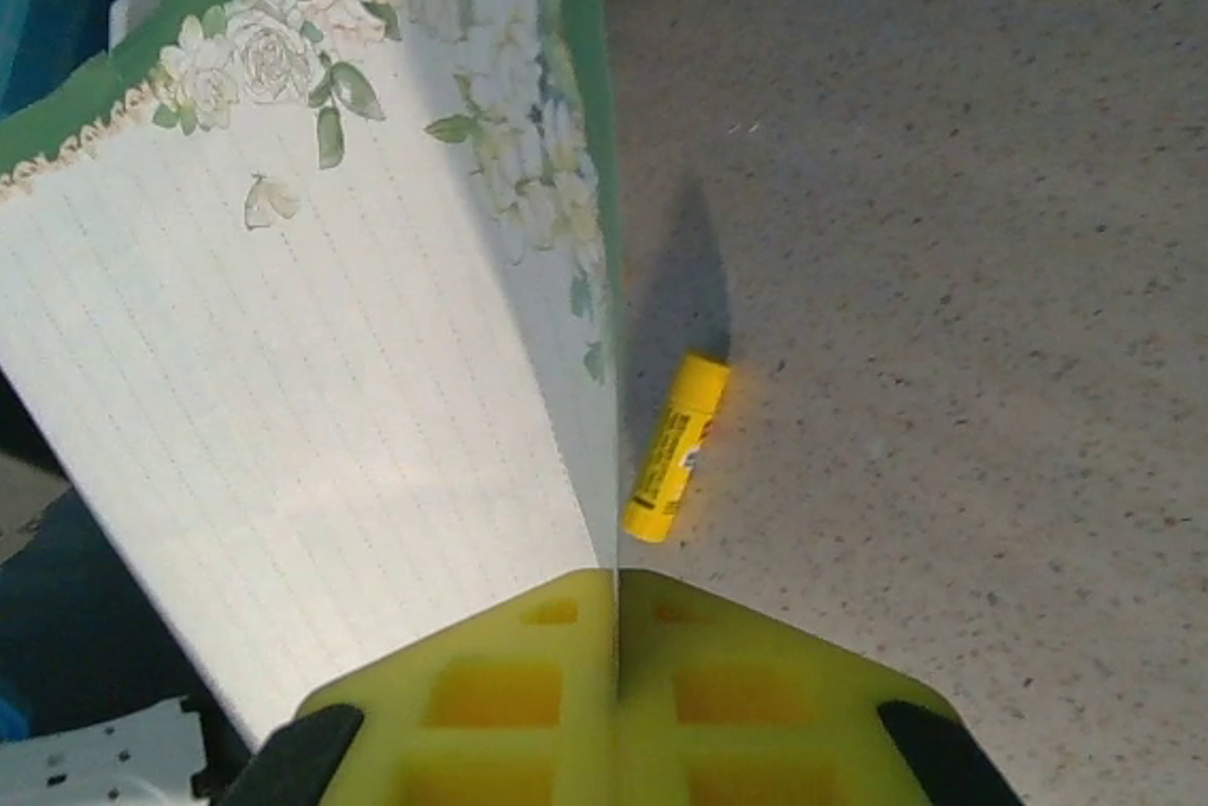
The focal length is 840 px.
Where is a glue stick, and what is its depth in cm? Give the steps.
Position in the image: (698, 385)
Endpoints: (639, 539), (708, 360)
Size in pixels = √((708 − 639)² + (539 − 360)²) = 192 px
Physical size ≈ 9.7 cm
Depth = focal length × physical size / size in pixels = 840 × 9.7 / 192 = 42.4 cm
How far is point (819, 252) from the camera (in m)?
0.40
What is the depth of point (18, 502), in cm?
26.1
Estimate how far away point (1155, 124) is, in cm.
30.0
